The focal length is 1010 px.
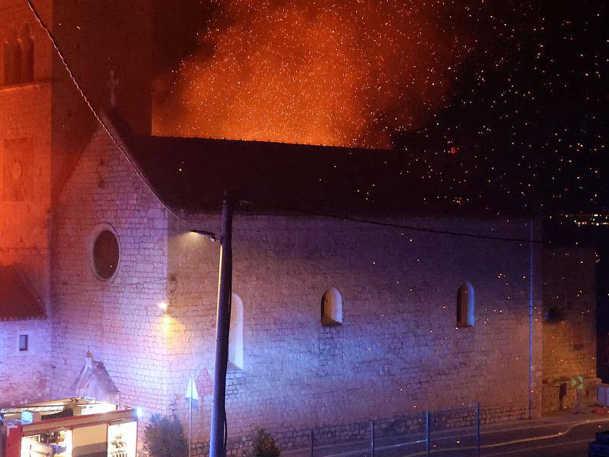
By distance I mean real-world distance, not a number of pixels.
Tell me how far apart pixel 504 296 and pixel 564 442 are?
18.6 ft

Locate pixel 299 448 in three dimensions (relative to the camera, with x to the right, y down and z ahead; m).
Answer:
(-0.16, 6.16, 28.79)

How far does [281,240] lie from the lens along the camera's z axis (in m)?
28.4

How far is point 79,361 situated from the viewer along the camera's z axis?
1141 inches

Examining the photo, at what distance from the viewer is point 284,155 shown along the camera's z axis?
31.9 metres

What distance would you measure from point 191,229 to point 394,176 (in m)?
10.0

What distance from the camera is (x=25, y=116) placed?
3258 cm

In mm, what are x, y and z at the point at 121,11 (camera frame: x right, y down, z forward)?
(-6206, -7355, 33804)

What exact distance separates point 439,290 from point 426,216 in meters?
2.48

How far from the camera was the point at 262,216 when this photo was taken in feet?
91.7

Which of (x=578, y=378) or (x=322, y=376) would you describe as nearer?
(x=322, y=376)

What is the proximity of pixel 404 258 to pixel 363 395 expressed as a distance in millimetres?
4443

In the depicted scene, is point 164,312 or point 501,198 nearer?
point 164,312

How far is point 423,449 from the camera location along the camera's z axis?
29.3 metres

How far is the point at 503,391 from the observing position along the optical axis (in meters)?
34.5

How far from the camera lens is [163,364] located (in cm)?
2609

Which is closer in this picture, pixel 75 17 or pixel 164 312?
pixel 164 312

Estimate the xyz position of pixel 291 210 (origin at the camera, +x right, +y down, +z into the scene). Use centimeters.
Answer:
(-37, -51, 2806)

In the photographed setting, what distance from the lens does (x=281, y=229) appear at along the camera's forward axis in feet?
93.3

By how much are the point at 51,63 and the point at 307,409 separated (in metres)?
13.6

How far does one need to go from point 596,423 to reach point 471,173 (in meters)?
9.43
